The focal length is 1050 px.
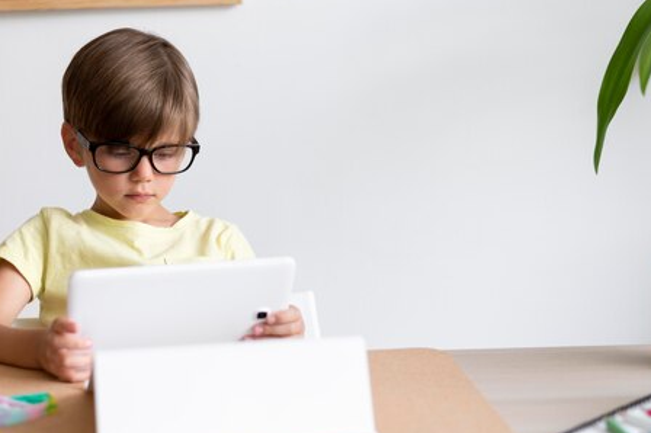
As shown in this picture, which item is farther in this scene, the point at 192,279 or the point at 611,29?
the point at 611,29

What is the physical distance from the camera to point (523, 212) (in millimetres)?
2127

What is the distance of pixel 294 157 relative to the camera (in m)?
2.06

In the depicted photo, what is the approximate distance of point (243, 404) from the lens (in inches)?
33.2

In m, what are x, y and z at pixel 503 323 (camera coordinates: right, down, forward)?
(0.36, 0.22, 2.16)

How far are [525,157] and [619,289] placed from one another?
1.12 feet

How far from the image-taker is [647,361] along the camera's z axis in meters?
1.17

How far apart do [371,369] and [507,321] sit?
112 centimetres

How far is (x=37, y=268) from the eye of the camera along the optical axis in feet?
4.45

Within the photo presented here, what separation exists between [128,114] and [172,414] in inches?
21.7

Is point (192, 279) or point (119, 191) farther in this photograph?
point (119, 191)

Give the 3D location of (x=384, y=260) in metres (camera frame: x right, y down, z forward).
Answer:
(0.12, 0.09, 2.11)

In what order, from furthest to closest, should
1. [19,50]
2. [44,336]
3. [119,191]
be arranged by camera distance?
[19,50] > [119,191] > [44,336]

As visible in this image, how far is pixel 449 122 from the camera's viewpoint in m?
2.08

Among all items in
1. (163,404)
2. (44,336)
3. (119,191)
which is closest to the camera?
(163,404)

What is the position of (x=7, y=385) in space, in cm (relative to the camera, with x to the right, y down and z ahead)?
(-32, 17, 103)

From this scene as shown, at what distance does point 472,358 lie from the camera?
1169 mm

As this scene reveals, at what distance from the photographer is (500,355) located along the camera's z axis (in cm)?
119

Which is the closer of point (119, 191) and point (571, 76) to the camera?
point (119, 191)

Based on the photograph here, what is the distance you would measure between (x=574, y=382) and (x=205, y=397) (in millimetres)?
420

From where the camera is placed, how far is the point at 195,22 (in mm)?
2000

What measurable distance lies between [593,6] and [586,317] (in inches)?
24.6

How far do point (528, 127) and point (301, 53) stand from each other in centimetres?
47
